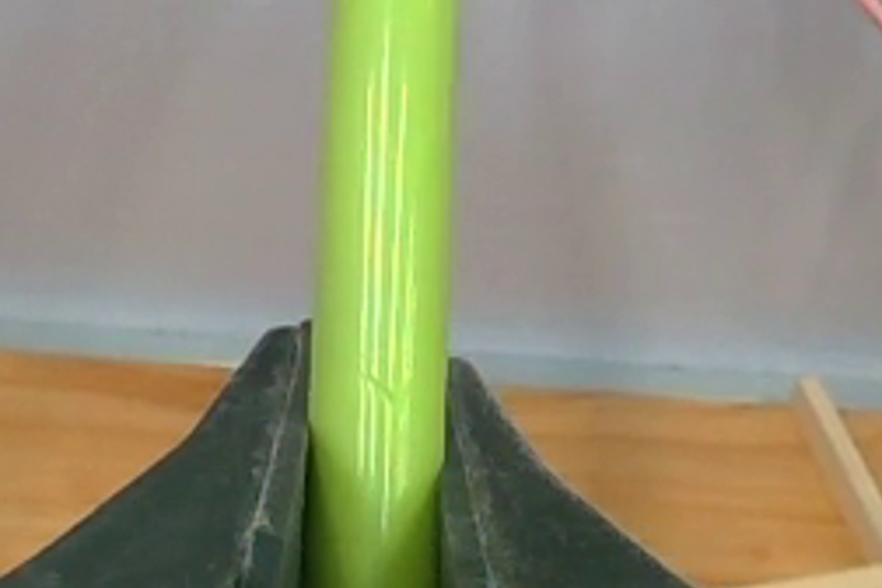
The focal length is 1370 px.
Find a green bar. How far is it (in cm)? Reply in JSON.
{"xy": [386, 141], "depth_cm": 11.6}
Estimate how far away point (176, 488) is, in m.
0.099
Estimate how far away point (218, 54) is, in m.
0.666
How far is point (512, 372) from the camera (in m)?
0.780
